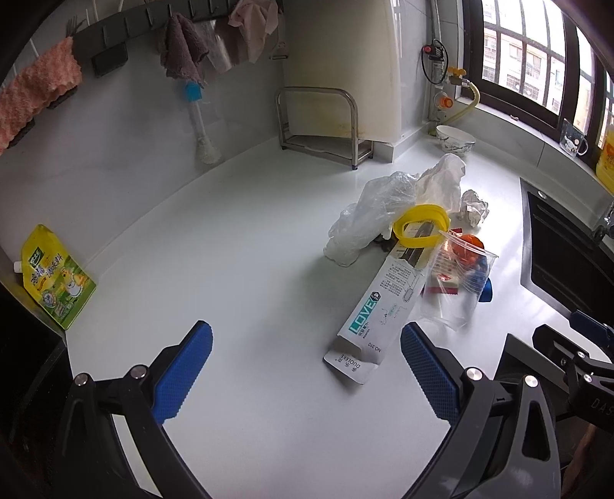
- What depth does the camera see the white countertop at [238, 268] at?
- Looks like 310 millimeters.
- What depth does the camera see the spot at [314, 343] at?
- Looks like 234 millimeters.
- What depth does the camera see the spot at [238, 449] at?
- Looks like 162 millimeters.
